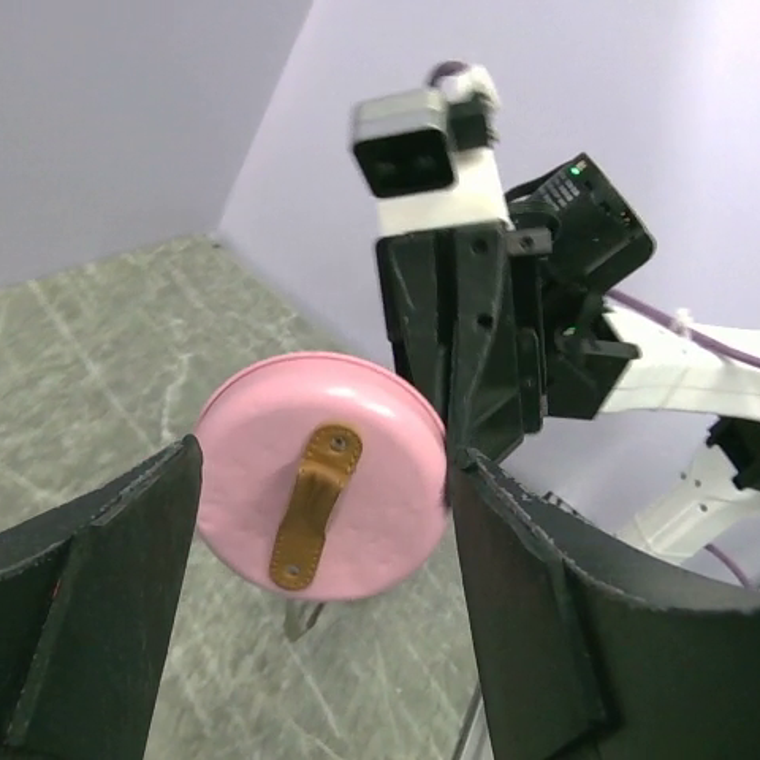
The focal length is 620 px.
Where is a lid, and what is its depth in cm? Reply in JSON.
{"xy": [320, 515], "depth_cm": 22.3}
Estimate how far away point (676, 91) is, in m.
0.71
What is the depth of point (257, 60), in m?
0.85
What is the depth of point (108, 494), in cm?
10.7
